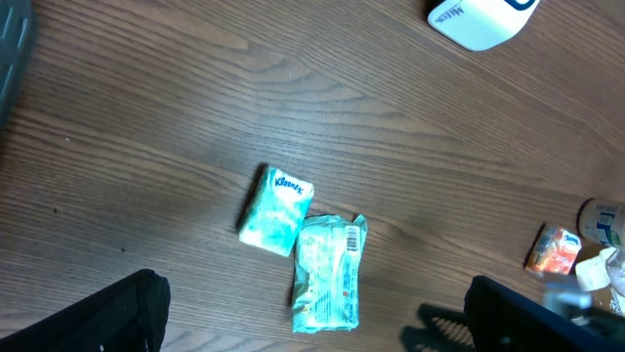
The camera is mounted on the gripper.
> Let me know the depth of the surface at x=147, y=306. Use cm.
~8.8cm
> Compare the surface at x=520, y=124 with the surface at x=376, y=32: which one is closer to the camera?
the surface at x=376, y=32
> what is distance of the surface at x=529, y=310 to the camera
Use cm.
~7.1cm
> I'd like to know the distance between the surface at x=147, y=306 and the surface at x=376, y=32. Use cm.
~34.0cm
